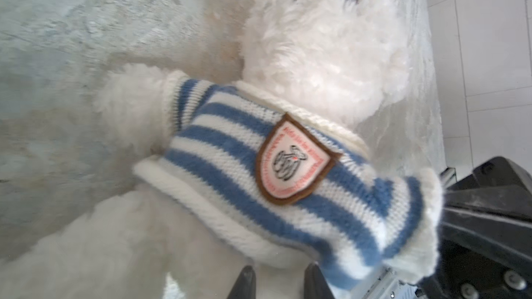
Check whether the end effector's approach axis comes within 0.04 meters of the blue-and-white striped shirt located at column 283, row 199. Answer yes or no.

Yes

how far in front of the tool tip is the blue-and-white striped shirt located at column 283, row 199, along the approach
(in metres)

0.023

